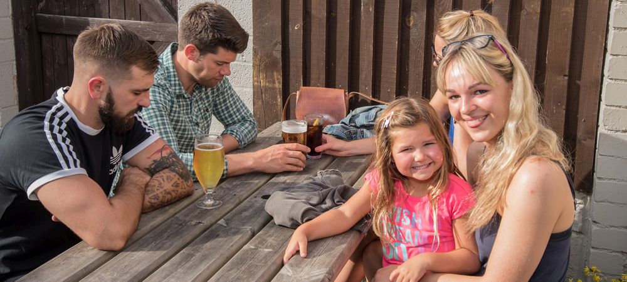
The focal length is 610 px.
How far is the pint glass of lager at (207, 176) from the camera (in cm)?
238.5
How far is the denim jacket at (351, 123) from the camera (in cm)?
361.3
